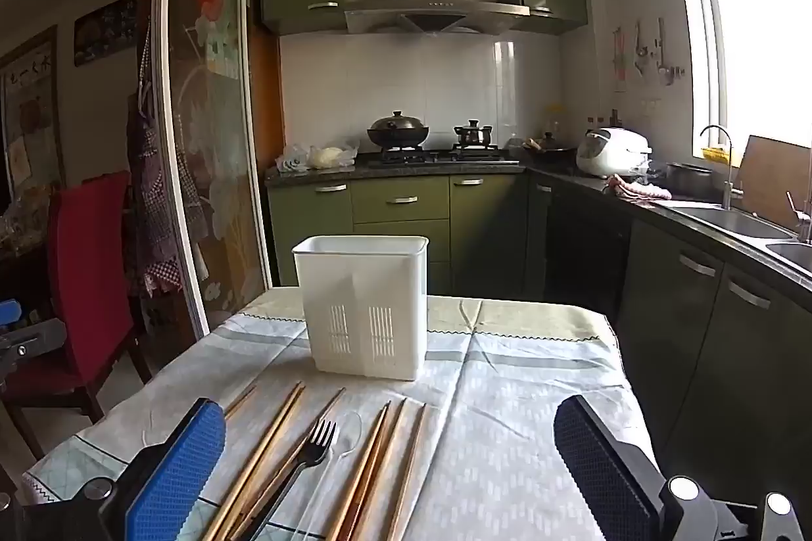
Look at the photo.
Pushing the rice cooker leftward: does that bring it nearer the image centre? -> yes
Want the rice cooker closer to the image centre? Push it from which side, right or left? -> right
